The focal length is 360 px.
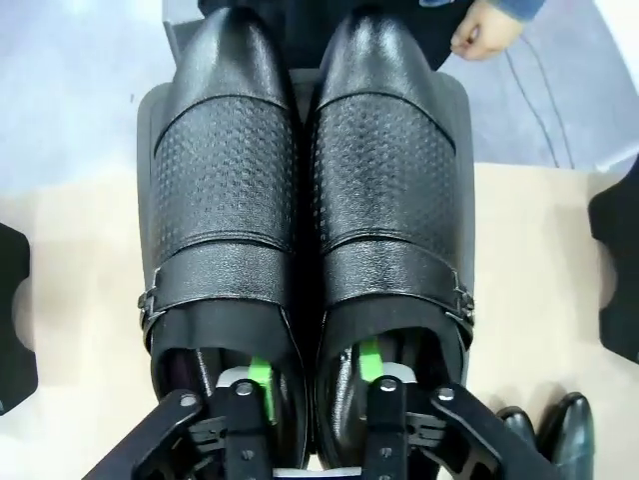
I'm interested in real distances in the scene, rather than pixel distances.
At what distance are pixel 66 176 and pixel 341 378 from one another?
4.943ft

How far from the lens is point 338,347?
0.122m

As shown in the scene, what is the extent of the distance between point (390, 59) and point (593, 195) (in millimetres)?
333

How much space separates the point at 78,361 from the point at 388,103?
13.70 inches

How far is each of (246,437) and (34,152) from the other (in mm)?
1731

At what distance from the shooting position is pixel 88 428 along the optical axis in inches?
10.91

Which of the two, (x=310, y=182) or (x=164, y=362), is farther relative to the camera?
(x=310, y=182)

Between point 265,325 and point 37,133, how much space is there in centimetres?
174.3

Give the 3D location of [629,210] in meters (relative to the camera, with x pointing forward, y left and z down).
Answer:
(0.264, -0.309, -0.035)

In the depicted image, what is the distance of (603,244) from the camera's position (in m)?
0.321

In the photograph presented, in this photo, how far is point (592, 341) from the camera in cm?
30.4

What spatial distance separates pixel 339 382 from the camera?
0.393 ft

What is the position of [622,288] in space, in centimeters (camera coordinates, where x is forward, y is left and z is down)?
(27.6, -31.1, 4.4)

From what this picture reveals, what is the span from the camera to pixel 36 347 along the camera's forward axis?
287 mm

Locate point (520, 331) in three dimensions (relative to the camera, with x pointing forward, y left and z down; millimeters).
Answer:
(304, -194, 82)

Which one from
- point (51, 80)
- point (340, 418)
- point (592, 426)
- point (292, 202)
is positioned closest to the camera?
point (340, 418)

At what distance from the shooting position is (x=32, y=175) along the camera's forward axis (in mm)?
1190

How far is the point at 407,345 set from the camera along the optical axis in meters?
0.131

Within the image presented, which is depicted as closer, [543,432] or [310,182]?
[310,182]

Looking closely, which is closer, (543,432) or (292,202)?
(292,202)

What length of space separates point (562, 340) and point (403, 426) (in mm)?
316

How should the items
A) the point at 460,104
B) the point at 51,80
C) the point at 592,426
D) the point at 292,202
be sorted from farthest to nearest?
the point at 51,80
the point at 592,426
the point at 460,104
the point at 292,202

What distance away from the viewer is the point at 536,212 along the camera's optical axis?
0.324m
